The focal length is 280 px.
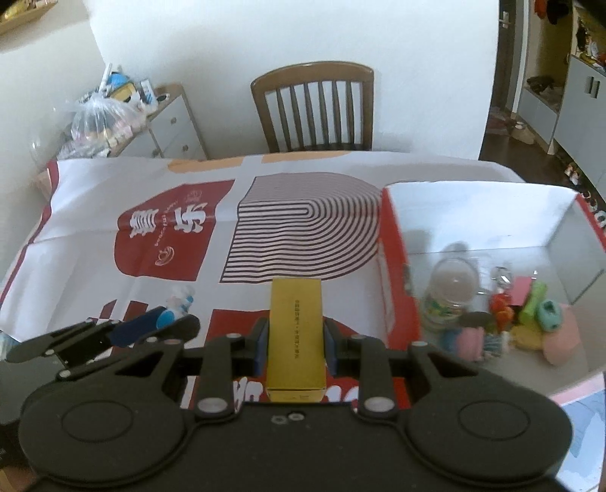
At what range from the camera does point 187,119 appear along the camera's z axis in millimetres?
1039

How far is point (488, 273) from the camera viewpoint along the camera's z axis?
255 mm

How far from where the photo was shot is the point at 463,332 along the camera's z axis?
23.6cm

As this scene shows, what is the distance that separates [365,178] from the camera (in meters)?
0.43

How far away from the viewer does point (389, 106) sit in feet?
3.19

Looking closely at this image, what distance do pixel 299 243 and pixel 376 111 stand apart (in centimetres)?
91.7

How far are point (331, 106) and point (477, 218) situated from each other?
91.5 centimetres

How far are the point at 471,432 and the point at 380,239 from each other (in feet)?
0.89

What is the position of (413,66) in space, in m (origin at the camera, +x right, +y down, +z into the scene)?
(0.440, -0.723, 0.816)

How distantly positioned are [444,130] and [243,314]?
1.16 meters

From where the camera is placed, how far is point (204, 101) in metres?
1.03

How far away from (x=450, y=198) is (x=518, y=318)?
155 millimetres

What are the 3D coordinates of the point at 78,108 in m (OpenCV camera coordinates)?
(-0.676, -0.467, 0.584)

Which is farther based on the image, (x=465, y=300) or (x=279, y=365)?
(x=465, y=300)

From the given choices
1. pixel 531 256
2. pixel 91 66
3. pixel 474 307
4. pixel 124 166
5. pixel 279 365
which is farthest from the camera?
pixel 91 66

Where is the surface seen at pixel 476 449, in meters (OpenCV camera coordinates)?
(0.034, 0.037, 0.036)

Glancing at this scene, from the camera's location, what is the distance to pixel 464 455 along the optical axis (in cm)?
3.6

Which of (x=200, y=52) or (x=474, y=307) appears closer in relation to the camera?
(x=474, y=307)

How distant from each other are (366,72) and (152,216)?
2.839ft

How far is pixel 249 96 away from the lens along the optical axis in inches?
39.54

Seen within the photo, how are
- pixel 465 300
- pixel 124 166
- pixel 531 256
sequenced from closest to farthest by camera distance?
pixel 465 300 → pixel 531 256 → pixel 124 166

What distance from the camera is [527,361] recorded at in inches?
8.53

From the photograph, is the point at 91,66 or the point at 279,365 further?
the point at 91,66
